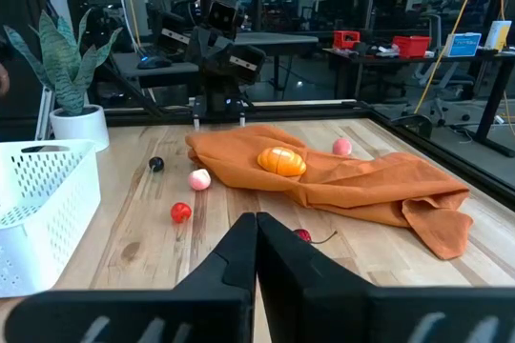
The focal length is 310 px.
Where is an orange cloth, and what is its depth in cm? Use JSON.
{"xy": [389, 190], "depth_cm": 37.3}
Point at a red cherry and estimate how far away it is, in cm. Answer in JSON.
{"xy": [181, 210], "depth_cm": 37.9}
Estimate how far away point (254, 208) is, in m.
0.412
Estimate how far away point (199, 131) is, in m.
0.694
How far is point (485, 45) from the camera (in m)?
2.436
